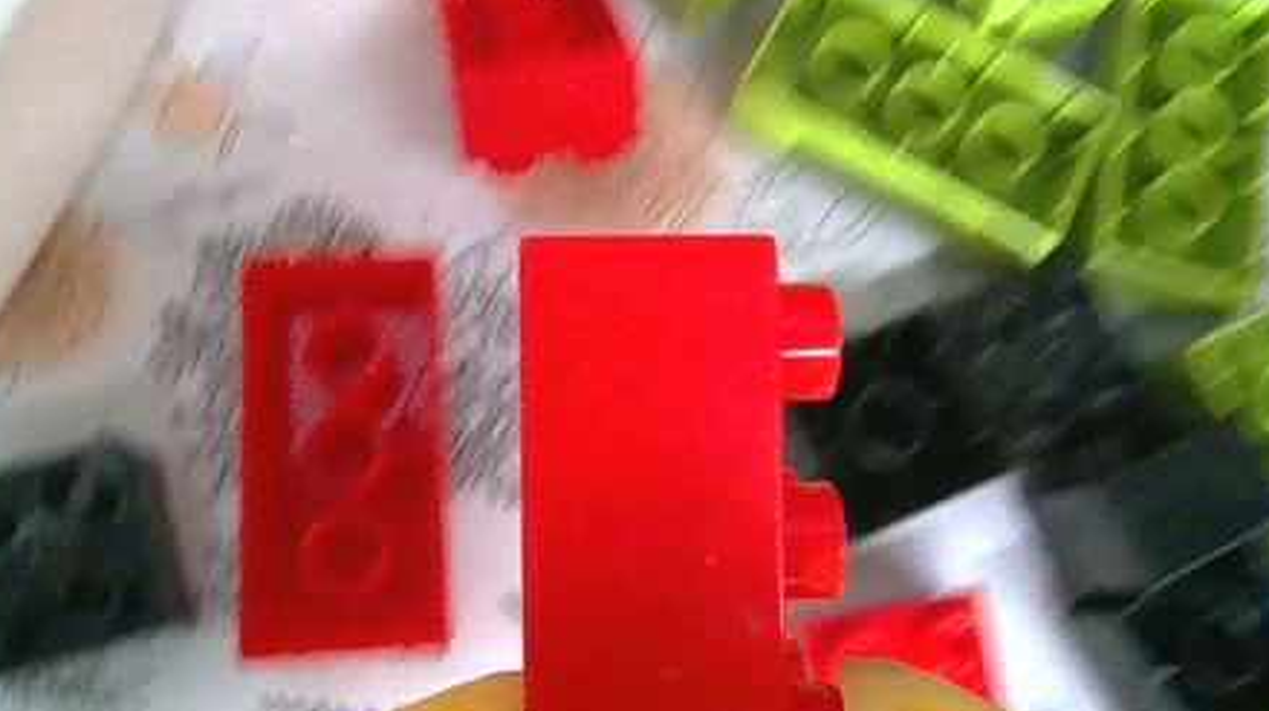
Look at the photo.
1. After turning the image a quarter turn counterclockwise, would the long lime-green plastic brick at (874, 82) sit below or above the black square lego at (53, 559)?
above
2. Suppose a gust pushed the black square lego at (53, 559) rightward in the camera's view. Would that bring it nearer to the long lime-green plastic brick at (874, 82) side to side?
yes
